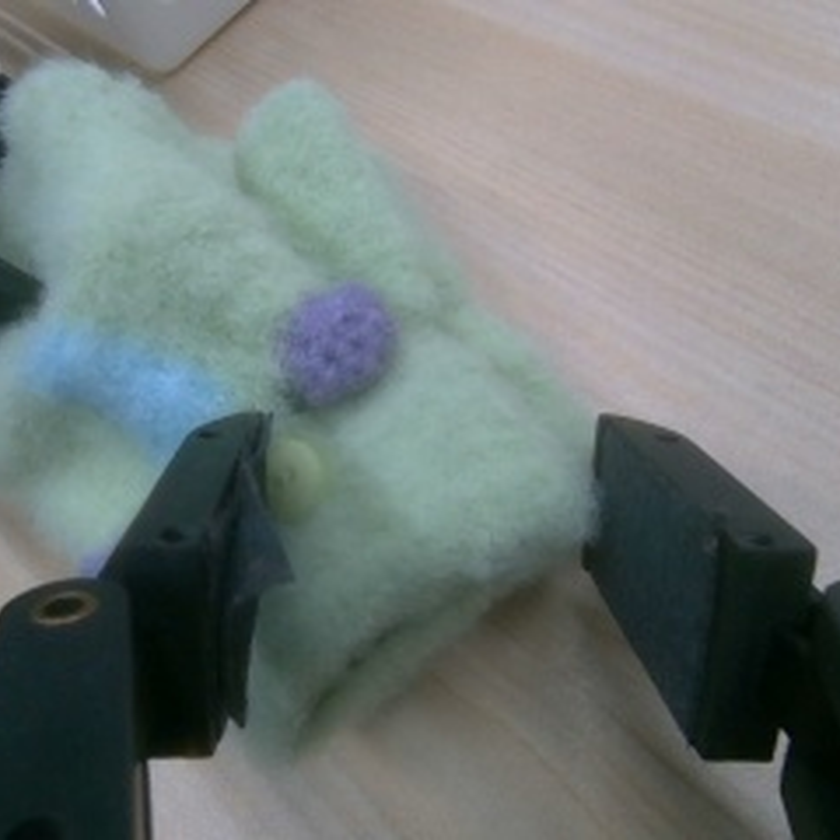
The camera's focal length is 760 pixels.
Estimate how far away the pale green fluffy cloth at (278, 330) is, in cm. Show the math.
True size ≈ 8.3 cm
Endpoints: (40, 525), (415, 220)
Size in pixels = sqrt((415 - 40)^2 + (525 - 220)^2) = 483 px
Distance = focal length * true size / size in pixels = 760 * 8.3 / 483 = 13.1 cm
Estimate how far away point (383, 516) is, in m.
0.104
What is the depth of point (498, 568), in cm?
9.3
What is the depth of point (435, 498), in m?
0.095
